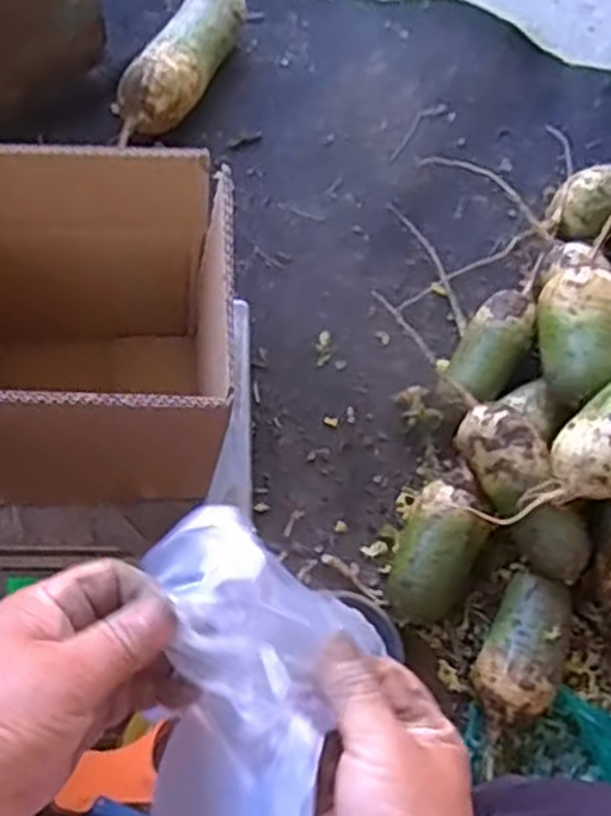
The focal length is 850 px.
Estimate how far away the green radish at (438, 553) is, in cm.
81.3
